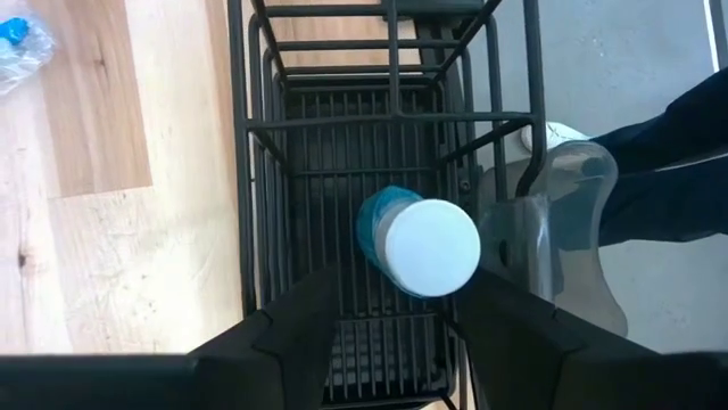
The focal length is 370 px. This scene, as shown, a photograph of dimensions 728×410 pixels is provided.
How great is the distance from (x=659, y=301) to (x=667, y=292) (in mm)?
43

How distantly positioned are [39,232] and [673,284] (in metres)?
1.576

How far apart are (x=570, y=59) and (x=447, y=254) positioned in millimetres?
1340

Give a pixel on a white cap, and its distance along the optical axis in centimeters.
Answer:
[420,246], 8.2 centimeters

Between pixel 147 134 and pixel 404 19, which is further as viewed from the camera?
pixel 404 19

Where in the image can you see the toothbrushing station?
(256, 195)

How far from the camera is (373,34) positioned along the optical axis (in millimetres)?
192

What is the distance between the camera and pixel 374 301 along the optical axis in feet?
0.590

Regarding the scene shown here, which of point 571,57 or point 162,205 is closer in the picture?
point 162,205

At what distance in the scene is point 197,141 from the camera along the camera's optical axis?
0.569 ft

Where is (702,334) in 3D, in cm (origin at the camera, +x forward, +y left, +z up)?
(121.5, -111.9, -41.8)

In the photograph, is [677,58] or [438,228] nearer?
[438,228]

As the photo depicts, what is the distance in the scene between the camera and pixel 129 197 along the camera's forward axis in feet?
0.548

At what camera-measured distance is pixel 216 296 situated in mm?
173

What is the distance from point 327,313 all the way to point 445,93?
0.137 metres

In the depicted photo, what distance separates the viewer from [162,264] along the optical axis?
0.169m

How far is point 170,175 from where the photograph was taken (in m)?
0.171

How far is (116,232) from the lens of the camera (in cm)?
16.5

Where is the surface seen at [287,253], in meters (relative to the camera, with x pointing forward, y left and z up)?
(0.172, 0.037, -0.021)
